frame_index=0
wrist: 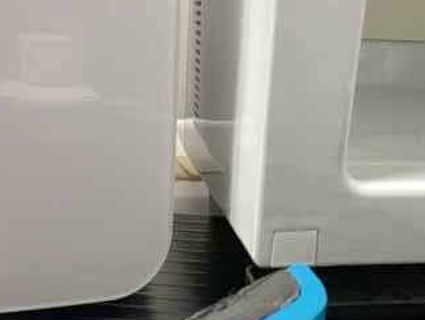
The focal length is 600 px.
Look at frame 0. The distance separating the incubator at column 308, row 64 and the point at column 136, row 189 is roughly 9.3 cm.
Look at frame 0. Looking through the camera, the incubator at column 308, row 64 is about 23.6 cm away.
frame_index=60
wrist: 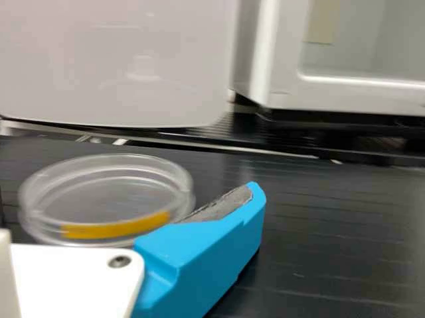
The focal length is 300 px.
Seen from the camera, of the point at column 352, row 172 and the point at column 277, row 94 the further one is the point at column 277, row 94.
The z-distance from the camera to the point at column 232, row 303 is 13.1 cm.
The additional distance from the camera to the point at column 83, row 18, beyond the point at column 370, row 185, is 6.7 cm.
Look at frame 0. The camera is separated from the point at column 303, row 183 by 25.0 cm.
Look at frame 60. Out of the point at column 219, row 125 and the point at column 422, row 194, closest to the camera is the point at column 422, row 194.
